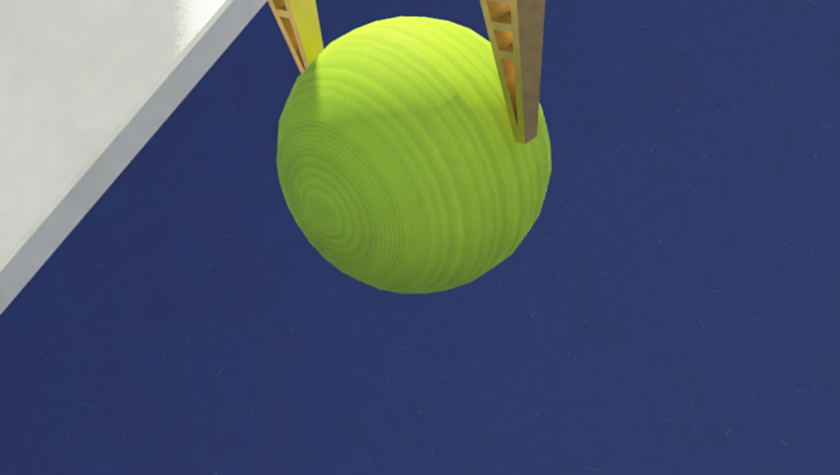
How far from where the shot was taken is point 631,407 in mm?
1404

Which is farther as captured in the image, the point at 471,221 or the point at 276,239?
the point at 276,239

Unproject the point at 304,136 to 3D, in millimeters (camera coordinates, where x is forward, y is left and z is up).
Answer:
(500, 33, 29)

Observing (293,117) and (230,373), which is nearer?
(293,117)

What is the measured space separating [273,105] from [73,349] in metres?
0.279

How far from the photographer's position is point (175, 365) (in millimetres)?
1442

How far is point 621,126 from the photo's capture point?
4.966 feet

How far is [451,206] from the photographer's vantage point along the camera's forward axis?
48.9 centimetres

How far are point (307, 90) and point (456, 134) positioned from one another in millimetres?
48

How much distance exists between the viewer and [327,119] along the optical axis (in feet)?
1.619

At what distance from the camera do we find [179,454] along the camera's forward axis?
4.620ft

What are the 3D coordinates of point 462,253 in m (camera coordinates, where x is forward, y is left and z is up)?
(0.500, -0.012, -0.005)

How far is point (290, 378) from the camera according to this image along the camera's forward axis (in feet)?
4.695

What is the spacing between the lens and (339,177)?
492 mm

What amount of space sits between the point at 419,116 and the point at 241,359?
38.44 inches

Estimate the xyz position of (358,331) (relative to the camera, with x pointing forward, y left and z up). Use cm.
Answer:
(144.6, 5.1, -7.8)

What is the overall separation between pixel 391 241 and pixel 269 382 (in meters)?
0.950

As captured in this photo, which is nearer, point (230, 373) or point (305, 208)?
point (305, 208)

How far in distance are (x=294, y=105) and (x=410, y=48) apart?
3.9 centimetres

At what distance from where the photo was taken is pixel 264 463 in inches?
55.16
